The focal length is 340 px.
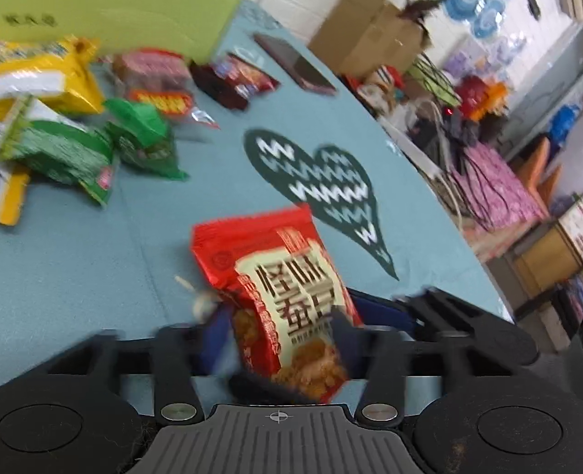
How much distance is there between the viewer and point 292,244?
0.588 feet

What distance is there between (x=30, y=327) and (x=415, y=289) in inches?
10.64

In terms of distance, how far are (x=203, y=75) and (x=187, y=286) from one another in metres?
0.20

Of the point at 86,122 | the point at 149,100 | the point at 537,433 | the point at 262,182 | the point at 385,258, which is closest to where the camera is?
the point at 537,433

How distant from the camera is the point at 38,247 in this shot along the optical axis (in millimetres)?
129

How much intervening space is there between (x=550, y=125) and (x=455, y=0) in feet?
6.93

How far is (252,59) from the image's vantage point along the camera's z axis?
0.40 meters

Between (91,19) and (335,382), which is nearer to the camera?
(335,382)

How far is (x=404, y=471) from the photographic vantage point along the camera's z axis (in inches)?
1.76

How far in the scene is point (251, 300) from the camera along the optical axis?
148mm

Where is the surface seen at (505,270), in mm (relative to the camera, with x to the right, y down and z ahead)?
(1625, 261, 2219)

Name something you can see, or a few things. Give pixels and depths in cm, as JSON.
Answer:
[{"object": "brown cardboard box", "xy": [372, 34], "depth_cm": 73.8}]

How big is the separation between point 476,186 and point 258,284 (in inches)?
40.98

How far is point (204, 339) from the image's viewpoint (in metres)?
0.10

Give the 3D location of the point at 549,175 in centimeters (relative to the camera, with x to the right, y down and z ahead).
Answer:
(242.6, -56.7, 249.4)

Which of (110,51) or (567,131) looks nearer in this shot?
(110,51)

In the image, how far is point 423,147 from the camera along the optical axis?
2.367 ft

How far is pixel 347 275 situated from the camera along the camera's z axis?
9.33 inches
